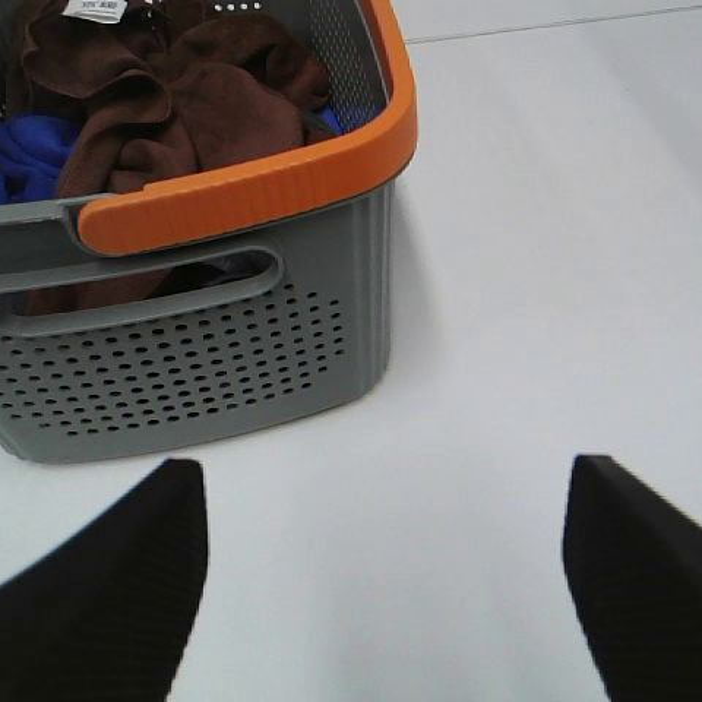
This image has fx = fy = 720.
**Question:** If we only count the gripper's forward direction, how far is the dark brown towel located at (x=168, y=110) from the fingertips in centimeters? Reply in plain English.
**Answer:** In the pointing direction, the distance still to close between the jaws and the dark brown towel located at (x=168, y=110) is 36.3 cm.

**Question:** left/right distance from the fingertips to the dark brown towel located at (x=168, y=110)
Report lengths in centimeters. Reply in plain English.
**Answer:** The side offset from the fingertips to the dark brown towel located at (x=168, y=110) works out to 12.7 cm left.

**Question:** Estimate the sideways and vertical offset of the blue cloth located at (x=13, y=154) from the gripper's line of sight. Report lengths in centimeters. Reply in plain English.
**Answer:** The in-plane displacement between the gripper axis and the blue cloth located at (x=13, y=154) amounts to 22.4 cm left and 0.8 cm up.

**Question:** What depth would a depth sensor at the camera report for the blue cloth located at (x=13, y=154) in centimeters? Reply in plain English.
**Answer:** The estimated depth of the blue cloth located at (x=13, y=154) from the camera is 45.1 cm.

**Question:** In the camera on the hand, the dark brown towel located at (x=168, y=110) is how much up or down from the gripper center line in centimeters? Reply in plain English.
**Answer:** The gripper-frame vertical offset from the gripper line to the dark brown towel located at (x=168, y=110) comes out to 3.4 cm up.

